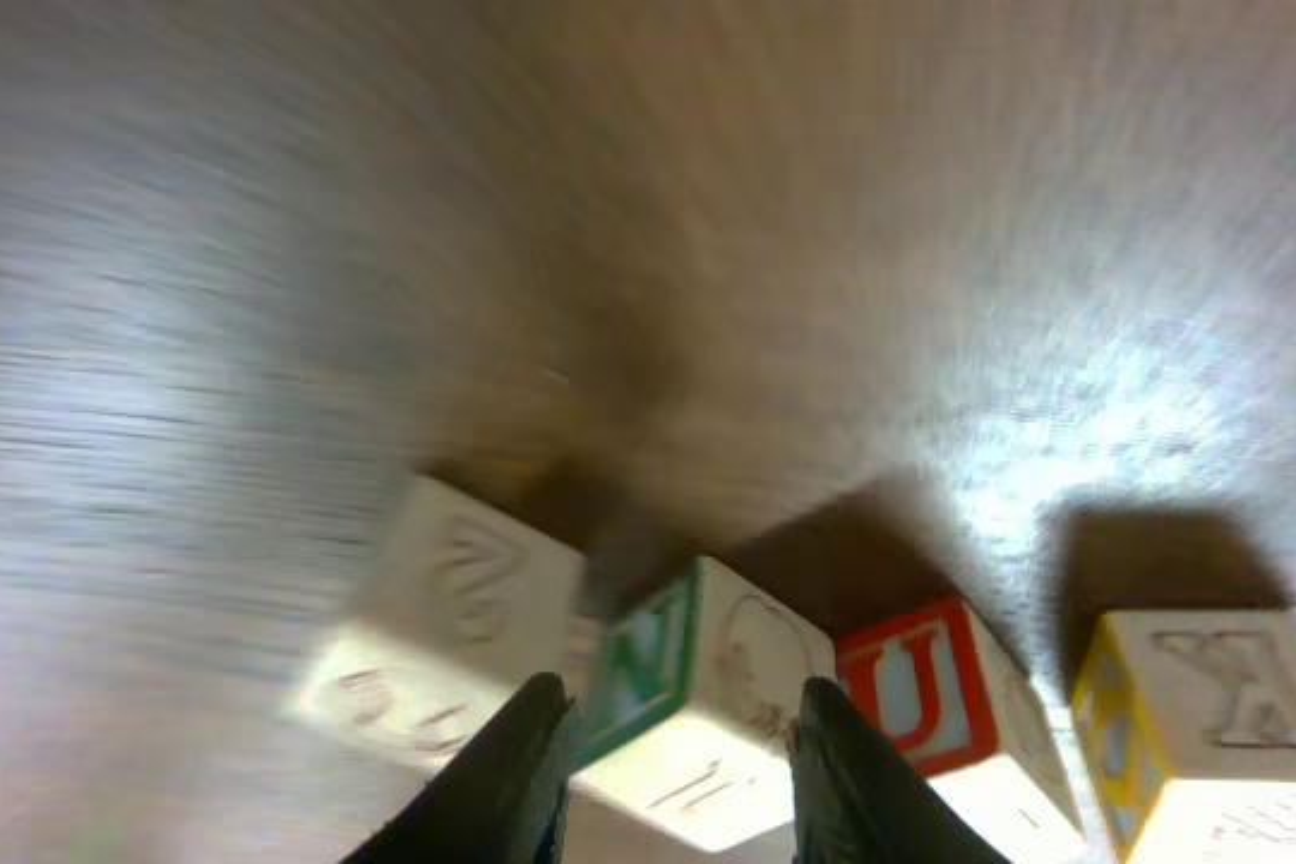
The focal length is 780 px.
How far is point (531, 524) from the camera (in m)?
0.128
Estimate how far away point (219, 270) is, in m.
0.105
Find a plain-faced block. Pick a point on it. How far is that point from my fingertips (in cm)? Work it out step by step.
Where the fingertips would meet: pixel (675, 715), depth ≈ 9.5 cm
Plain-faced block: pixel (457, 625), depth ≈ 10.8 cm
Ahead = object depth - fingertip depth = 10.8 - 9.5 = 1.3 cm
Right of the fingertips ≈ -3.0 cm
Down from the fingertips ≈ -0.8 cm
Straight-line distance = √(ahead² + right² + down²) = √(1.3² + (-3.0)² + (-0.8)²) = 3.4 cm
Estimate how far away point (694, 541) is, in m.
0.127
